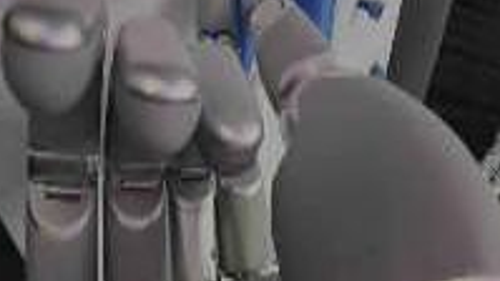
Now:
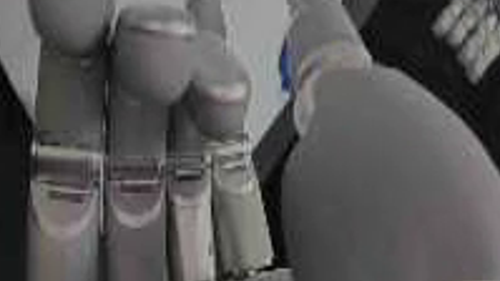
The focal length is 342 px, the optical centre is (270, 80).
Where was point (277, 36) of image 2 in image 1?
hidden
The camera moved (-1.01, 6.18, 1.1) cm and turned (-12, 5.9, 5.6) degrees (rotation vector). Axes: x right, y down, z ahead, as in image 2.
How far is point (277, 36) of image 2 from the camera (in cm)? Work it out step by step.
Same point in image 1: hidden, so can't triangulate
Estimated depth: about 36.2 cm
